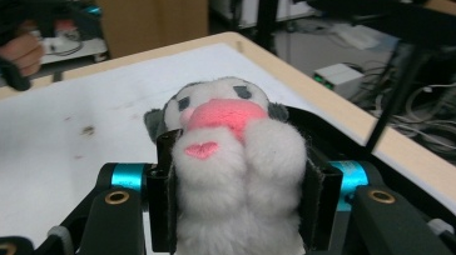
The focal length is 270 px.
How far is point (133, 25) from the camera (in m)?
1.707
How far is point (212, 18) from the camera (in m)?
2.403
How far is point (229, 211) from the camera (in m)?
0.075
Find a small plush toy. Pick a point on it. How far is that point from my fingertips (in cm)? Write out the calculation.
Where the fingertips would meet: pixel (224, 156), depth ≈ 11.2 cm
Small plush toy: pixel (238, 155), depth ≈ 7.7 cm
Forward = object depth - fingertip depth = 7.7 - 11.2 = -3.5 cm
Right of the fingertips ≈ 0.1 cm
Down from the fingertips ≈ -0.2 cm
Total distance = √(forward² + right² + down²) = √((-3.5)² + 0.1² + (-0.2)²) = 3.5 cm
